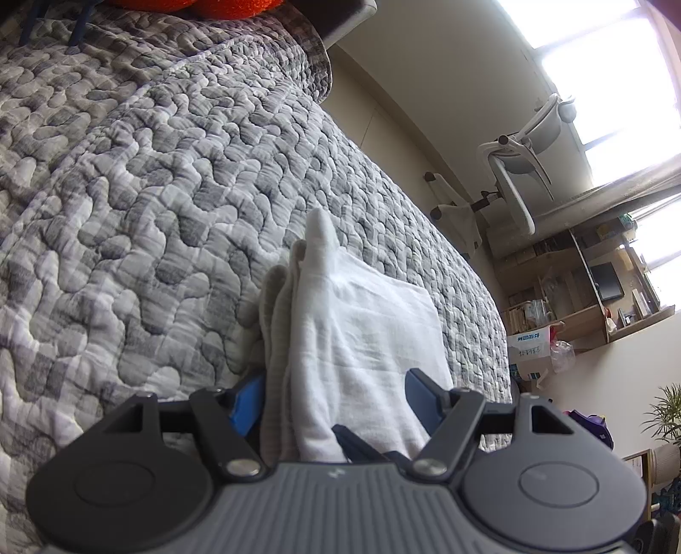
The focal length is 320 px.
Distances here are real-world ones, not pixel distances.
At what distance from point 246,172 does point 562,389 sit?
213.7 cm

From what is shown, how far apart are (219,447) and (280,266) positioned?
0.13 m

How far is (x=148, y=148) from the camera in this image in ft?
0.50

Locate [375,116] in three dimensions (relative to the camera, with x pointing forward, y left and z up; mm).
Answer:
(1630, -230, 1068)

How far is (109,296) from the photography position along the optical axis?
0.12 metres

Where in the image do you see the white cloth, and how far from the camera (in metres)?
[365, 324], 0.200 metres

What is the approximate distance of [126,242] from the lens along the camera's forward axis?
13.0 cm

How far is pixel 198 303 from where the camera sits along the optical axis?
14.6cm

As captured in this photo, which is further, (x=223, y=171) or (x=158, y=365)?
(x=223, y=171)

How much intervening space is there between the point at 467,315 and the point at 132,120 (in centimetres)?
41.2

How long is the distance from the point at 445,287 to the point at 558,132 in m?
1.94

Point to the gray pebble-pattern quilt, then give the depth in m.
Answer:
[149, 191], 0.145 m

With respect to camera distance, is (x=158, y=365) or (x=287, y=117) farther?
(x=287, y=117)

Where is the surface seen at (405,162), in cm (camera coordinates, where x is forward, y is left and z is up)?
(166.2, -39.6, 78.4)

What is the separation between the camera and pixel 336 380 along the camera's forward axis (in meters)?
0.16

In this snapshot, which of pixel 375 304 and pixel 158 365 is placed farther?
pixel 375 304

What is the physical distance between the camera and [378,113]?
170.0cm

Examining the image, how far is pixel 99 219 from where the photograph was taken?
4.81 inches

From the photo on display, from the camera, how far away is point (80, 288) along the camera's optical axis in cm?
10.8
